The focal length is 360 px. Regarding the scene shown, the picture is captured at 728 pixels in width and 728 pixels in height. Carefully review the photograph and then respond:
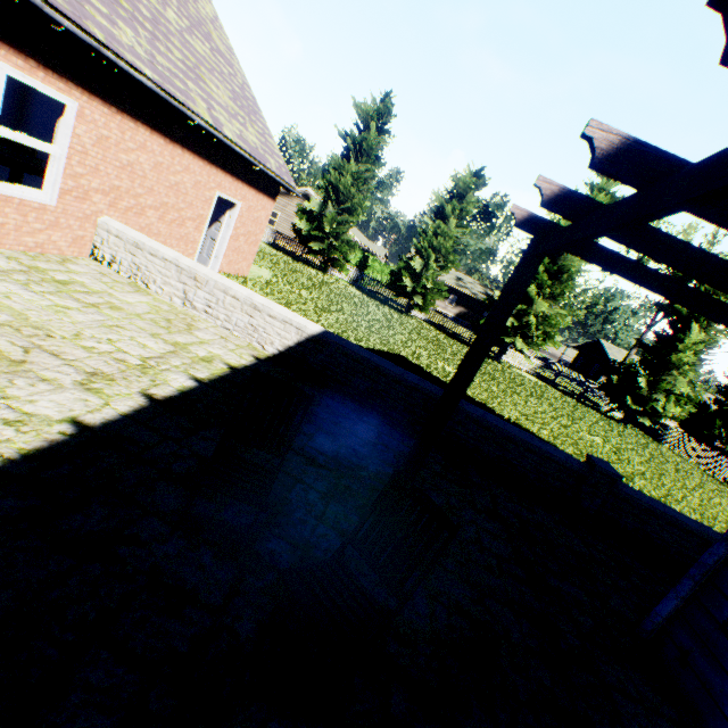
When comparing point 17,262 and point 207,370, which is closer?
point 207,370

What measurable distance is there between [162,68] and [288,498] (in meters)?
7.90

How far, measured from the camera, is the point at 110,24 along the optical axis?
5555 millimetres

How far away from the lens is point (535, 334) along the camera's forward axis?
2447 cm

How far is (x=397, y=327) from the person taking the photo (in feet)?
59.1

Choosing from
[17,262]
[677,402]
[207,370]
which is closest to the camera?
[207,370]

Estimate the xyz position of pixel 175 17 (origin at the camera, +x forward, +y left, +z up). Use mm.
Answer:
(8266, 4275, 7865)

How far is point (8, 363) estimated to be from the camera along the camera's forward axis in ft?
11.0

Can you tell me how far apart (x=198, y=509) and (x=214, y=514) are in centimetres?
13

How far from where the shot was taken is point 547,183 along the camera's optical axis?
7.79ft

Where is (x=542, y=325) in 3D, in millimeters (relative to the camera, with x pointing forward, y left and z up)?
(23125, -11310, 2421)

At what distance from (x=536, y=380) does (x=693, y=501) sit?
49.6 ft

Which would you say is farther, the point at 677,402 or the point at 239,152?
the point at 677,402

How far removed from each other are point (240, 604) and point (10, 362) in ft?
10.2

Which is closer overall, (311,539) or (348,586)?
(348,586)

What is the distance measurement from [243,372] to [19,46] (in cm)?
494

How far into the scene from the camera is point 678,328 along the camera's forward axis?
77.7ft

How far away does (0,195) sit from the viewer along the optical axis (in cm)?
516

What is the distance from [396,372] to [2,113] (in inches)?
672

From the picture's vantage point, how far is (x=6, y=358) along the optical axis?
3.38 metres

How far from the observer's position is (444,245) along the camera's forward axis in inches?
938

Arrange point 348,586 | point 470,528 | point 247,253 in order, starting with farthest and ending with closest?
point 247,253
point 470,528
point 348,586

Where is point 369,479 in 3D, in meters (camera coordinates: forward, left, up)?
(4.29, -0.06, -1.36)
